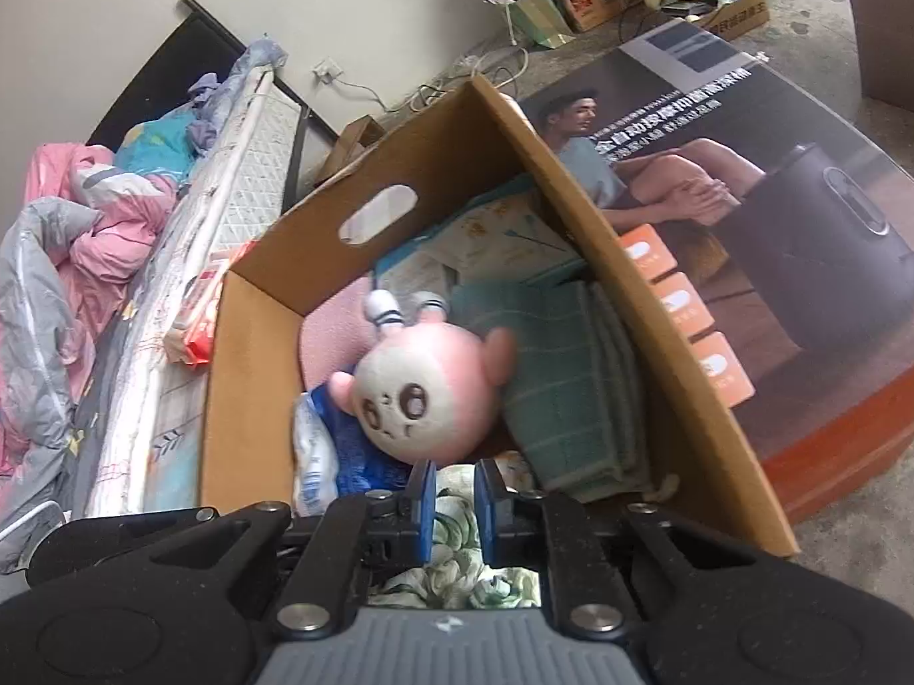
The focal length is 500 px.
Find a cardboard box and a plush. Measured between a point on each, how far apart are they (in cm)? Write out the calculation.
Cardboard box: at (469, 142), depth ≈ 39.1 cm
Plush: at (422, 395), depth ≈ 27.9 cm
Difference in the image plane ≈ 20.3 cm
Depth difference = 39.1 - 27.9 = 11.2 cm
Distance = √(difference in the image plane² + depth difference²) = √(20.3² + 11.2²) = 23.2 cm
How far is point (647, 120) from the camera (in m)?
0.459
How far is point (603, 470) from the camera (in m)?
0.249
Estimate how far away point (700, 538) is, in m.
0.075
